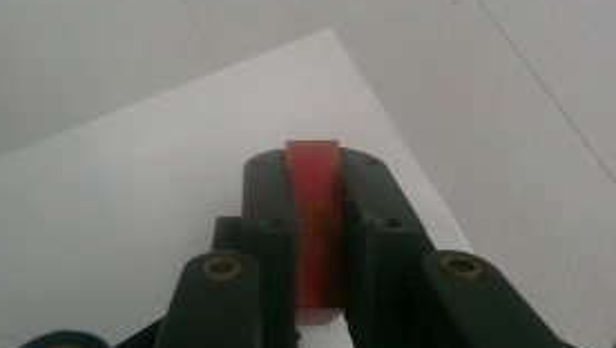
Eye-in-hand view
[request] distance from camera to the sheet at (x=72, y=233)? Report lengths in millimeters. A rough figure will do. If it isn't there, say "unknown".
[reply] 125
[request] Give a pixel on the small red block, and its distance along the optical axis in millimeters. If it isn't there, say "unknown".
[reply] (x=313, y=221), 96 millimeters
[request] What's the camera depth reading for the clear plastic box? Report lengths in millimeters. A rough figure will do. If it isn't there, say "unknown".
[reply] unknown
